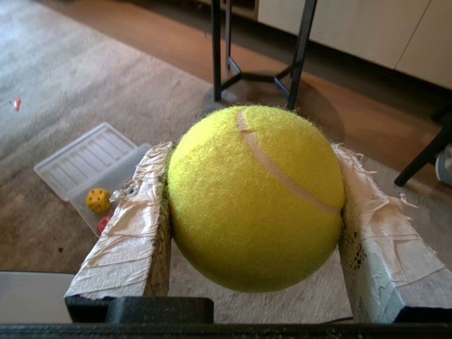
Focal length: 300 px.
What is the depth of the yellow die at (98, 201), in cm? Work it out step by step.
Real size: about 7.0 cm
Endpoints: (98, 188), (98, 213)
Apparent size = 213 - 188 = 25 px
Distance from the camera = focal length * real size / apparent size = 300 * 7.0 / 25 = 84.0 cm
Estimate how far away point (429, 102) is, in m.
1.18
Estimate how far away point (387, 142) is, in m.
1.05
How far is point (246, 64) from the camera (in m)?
1.30
